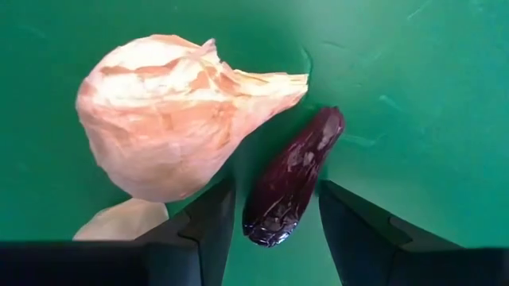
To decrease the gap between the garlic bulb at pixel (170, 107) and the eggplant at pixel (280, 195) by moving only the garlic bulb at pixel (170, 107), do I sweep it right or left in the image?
right
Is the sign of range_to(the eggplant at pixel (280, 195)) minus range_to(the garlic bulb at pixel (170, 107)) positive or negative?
positive
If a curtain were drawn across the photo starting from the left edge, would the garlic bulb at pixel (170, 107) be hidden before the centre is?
yes
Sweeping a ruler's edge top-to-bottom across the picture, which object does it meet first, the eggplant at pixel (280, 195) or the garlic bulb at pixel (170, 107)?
the garlic bulb
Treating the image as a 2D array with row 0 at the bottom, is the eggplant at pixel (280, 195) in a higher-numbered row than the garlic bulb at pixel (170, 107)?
no
